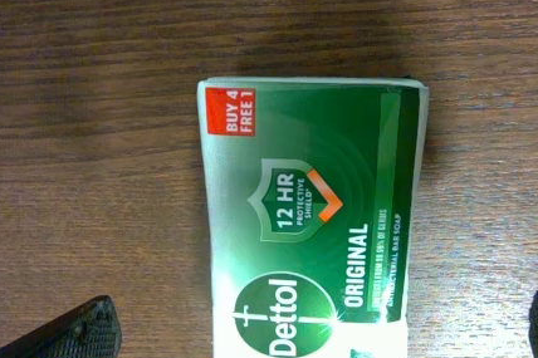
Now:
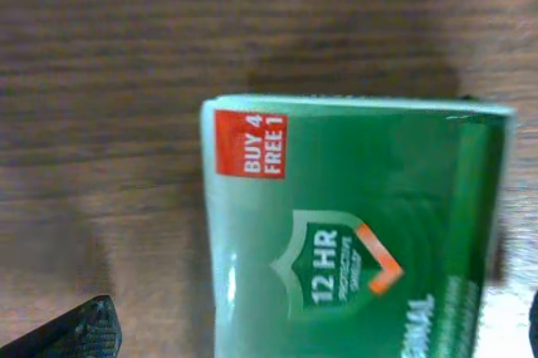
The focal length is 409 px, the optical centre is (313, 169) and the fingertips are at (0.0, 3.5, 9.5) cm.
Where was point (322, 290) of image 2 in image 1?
[284, 219]
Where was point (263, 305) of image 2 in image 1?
[243, 230]
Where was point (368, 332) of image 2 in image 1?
[320, 252]
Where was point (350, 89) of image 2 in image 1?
[316, 72]
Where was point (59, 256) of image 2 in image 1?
[100, 206]
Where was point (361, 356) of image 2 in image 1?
[315, 271]
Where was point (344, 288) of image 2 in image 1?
[300, 217]
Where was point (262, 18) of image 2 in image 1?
[247, 19]
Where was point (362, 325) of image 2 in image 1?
[315, 247]
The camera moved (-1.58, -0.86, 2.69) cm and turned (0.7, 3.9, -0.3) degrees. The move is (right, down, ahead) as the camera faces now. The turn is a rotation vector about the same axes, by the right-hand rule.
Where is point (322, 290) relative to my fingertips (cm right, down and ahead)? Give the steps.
Match in image 1: (284, 219)
Lens distortion: small
With the camera's turn undone = (284, 219) rotated by (-0.7, -3.9, 0.3) degrees = (255, 224)
Shift in x = 255 - 322 = -67 px
Pixels from centre = 255 - 313 = -58 px
Depth = (focal length × move right - pixels from centre × move ahead) / shift = (409 × (-1.58) - (-58) × 2.69) / (-67) = (-646.22 - (-156.02)) / (-67) = -490.2 / (-67) = 7.3 cm
Right of the camera = (x - centre x) × depth / focal length = (322 - 313) × 7.3 / 409 = 0.2 cm
Down from the camera = (y - centre y) × depth / focal length = (290 - 169) × 7.3 / 409 = 2.2 cm
Offset = (right, down, depth) - fingertips = (0.2, 2.2, 7.3) - (0.0, 3.5, 9.5) = (0.2, -1.3, -2.2) cm
Between the fingers? no
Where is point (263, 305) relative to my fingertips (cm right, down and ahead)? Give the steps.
Match in image 1: (243, 230)
Lens distortion: small
With the camera's turn undone = (243, 230) rotated by (-0.7, -3.9, 0.3) degrees = (213, 236)
Shift in y = 236 - 305 = -69 px
Pixels from centre = 236 - 169 = 67 px
Depth = (focal length × move down - pixels from centre × move ahead) / shift = (409 × (-0.86) - 67 × 2.69) / (-69) = (-351.74 - 180.23) / (-69) = -531.97 / (-69) = 7.7 cm
Right of the camera = (x - centre x) × depth / focal length = (263 - 313) × 7.7 / 409 = -0.9 cm
Down from the camera = (y - centre y) × depth / focal length = (305 - 169) × 7.7 / 409 = 2.6 cm
Offset = (right, down, depth) - fingertips = (-0.9, 2.6, 7.7) - (0.0, 3.5, 9.5) = (-0.9, -0.9, -1.8) cm
Between the fingers? maybe
